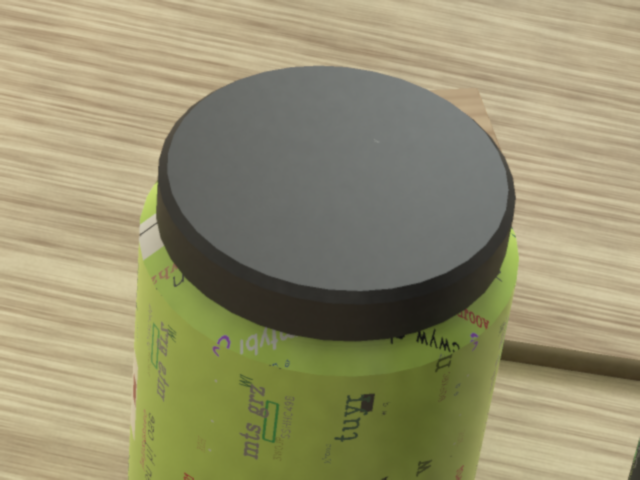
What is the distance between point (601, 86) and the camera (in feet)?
2.293

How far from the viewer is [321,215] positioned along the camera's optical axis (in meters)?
0.468

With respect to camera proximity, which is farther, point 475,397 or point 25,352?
point 25,352

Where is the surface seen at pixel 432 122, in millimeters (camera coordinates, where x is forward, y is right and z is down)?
(495, 26, -27)

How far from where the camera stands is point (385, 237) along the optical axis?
46.5cm

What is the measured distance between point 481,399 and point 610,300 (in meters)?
0.137

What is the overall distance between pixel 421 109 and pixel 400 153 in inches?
0.67

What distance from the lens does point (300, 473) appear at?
482 millimetres

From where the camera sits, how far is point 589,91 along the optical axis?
696 millimetres

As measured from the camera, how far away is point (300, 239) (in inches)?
18.19

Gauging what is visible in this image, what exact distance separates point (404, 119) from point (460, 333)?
0.054 m

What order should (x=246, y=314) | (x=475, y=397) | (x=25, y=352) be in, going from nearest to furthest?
(x=246, y=314) → (x=475, y=397) → (x=25, y=352)

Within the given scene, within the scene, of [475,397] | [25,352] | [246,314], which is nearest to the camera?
[246,314]

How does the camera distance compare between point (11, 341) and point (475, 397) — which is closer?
point (475, 397)

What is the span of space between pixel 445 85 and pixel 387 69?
1.9 centimetres

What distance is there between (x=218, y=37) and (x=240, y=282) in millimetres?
256

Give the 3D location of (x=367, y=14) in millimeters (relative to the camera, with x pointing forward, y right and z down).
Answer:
(716, 16, -74)

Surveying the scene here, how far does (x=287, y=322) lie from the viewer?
1.499 feet

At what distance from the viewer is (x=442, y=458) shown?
496mm

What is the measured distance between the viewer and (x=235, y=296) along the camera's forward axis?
0.459 metres

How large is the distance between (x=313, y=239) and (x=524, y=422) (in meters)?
0.145

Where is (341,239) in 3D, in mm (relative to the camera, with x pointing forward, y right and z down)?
(463, 5, 0)

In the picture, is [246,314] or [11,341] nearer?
[246,314]
